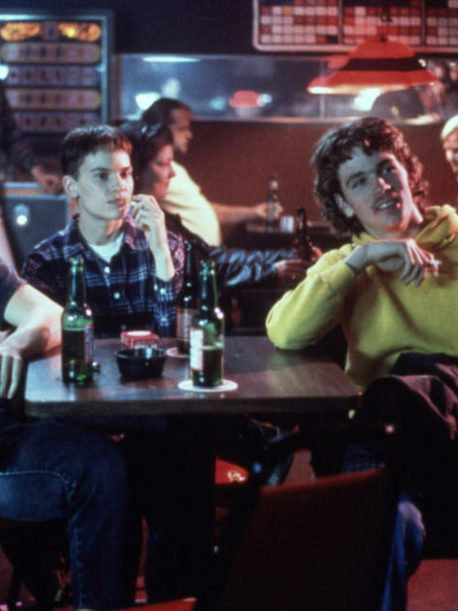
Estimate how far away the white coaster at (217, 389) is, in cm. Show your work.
Edge pixels: (177, 387), (238, 385)
Real size ≈ 12.5 cm
Size in pixels = sqrt((238 - 177)^2 + (387 - 385)^2) = 61 px
Focal length ≈ 870 px
Distance = focal length * real size / size in pixels = 870 * 12.5 / 61 = 178.3 cm
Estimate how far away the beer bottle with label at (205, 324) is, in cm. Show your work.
Edge pixels: (210, 260), (205, 388)
Real size ≈ 26.5 cm
Size in pixels = sqrt((210 - 205)^2 + (388 - 260)^2) = 128 px
Distance = focal length * real size / size in pixels = 870 * 26.5 / 128 = 180.1 cm
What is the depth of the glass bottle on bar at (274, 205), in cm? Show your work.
Edge pixels: (275, 177), (275, 226)
Real size ≈ 33.1 cm
Size in pixels = 226 - 177 = 49 px
Distance = focal length * real size / size in pixels = 870 * 33.1 / 49 = 587.7 cm
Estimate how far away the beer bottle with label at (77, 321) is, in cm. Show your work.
Edge pixels: (78, 257), (77, 385)
Real size ≈ 27.8 cm
Size in pixels = sqrt((78 - 77)^2 + (385 - 257)^2) = 128 px
Distance = focal length * real size / size in pixels = 870 * 27.8 / 128 = 189.0 cm
